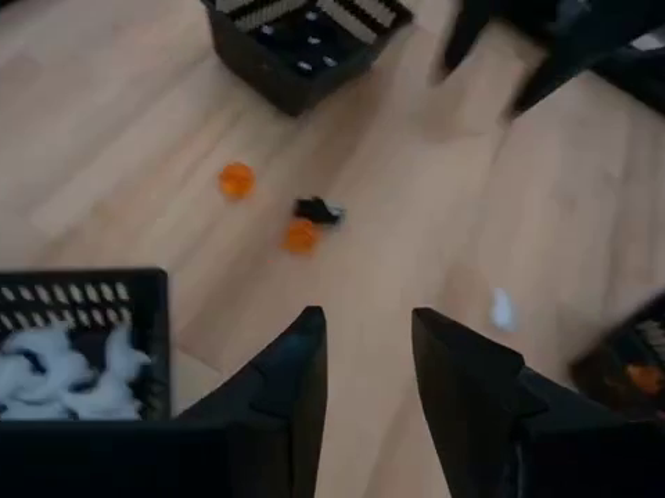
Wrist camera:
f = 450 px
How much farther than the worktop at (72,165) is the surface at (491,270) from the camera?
2.6 inches
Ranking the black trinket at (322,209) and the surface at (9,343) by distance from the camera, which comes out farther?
The black trinket at (322,209)
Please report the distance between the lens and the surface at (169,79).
13.5 inches
